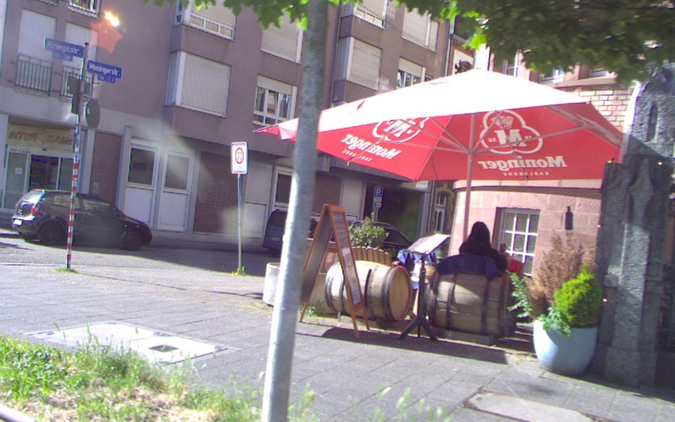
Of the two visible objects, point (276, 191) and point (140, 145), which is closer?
point (140, 145)

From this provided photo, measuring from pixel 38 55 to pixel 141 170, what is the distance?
495 cm

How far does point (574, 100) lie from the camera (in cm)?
545

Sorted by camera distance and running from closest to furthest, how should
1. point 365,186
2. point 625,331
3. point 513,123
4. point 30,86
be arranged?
point 625,331 → point 513,123 → point 30,86 → point 365,186

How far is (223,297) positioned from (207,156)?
15339 millimetres

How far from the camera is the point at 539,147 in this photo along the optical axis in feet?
29.4

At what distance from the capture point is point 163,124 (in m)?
22.1

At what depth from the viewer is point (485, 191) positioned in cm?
1153

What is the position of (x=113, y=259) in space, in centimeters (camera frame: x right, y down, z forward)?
(-542, 113, 1447)

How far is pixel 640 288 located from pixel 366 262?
3.05m

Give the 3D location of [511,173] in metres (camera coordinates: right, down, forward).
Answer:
(2.70, -0.57, 9.69)

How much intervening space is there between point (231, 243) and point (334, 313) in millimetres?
17222

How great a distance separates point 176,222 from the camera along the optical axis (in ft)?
75.4

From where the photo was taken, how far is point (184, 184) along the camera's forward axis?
2330 centimetres

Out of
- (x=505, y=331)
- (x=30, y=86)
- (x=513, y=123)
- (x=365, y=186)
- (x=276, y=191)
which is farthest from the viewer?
(x=365, y=186)

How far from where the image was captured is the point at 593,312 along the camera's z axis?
210 inches

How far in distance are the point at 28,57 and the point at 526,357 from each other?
59.5 ft

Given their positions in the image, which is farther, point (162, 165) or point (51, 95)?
point (162, 165)

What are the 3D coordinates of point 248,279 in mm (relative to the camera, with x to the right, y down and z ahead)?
(-1976, 1457, 13291)

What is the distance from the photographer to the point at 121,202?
21120mm

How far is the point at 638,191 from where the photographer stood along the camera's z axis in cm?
543

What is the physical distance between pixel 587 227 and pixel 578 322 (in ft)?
15.6

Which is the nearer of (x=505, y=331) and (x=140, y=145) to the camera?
(x=505, y=331)
